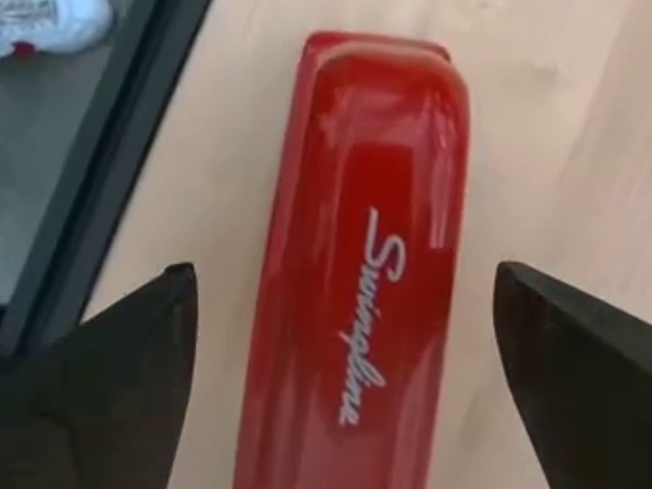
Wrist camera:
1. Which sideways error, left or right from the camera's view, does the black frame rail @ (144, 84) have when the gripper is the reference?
Left
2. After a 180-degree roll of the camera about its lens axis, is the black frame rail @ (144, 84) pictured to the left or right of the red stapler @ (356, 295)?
Right
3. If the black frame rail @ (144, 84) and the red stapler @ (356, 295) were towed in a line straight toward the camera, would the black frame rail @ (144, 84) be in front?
No
